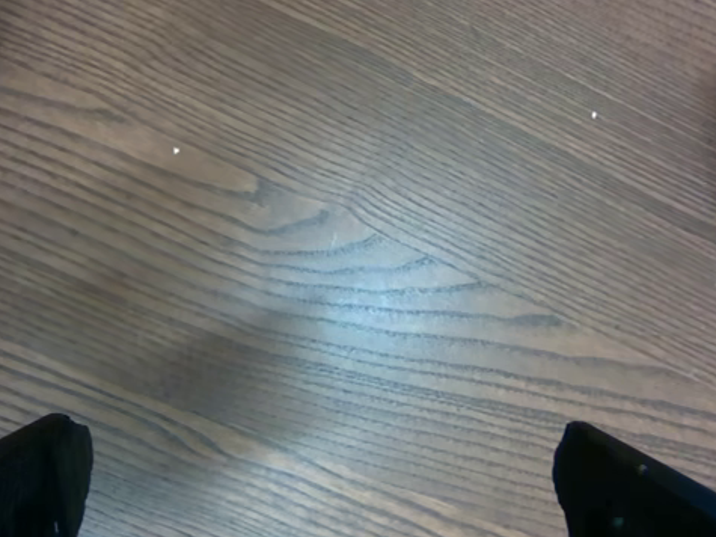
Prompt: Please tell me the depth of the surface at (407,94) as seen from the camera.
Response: roughly 27.6 cm

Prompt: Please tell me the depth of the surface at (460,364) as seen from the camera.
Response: roughly 27.4 cm

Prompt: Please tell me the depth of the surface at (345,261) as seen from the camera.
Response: roughly 26.2 cm

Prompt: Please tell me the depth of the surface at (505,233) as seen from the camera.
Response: roughly 28.5 cm

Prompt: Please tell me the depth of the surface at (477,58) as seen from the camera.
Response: roughly 28.7 cm

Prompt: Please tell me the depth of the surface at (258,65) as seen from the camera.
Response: roughly 25.7 cm

